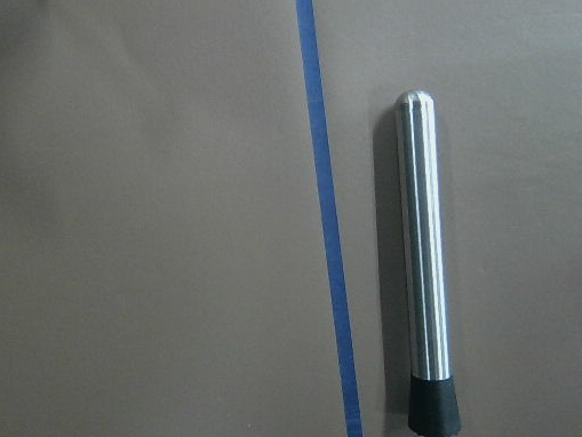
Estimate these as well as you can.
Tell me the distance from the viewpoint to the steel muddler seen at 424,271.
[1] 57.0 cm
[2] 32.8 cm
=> 2
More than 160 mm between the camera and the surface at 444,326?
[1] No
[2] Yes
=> 2
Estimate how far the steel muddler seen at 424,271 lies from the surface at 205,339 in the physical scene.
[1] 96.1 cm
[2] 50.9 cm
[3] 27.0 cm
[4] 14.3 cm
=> 4
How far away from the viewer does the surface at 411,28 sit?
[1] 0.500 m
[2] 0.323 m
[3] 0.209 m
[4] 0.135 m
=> 2
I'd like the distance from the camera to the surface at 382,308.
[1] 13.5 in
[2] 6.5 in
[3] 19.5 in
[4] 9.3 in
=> 1
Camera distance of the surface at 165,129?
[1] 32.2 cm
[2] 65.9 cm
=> 1
